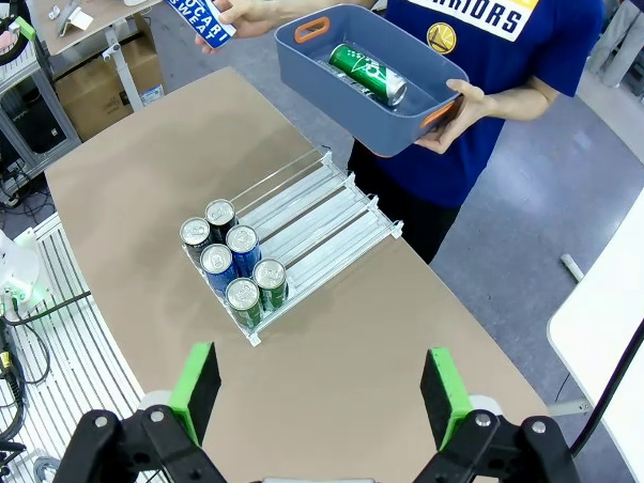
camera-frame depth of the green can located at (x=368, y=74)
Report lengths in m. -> 0.570
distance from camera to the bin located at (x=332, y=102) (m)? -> 0.559
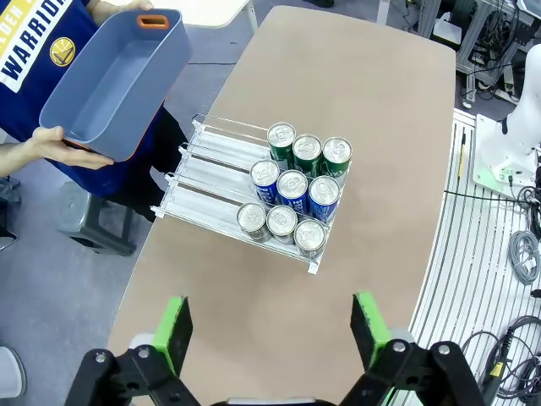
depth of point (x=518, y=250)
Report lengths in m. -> 0.642
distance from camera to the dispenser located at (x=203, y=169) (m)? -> 0.684
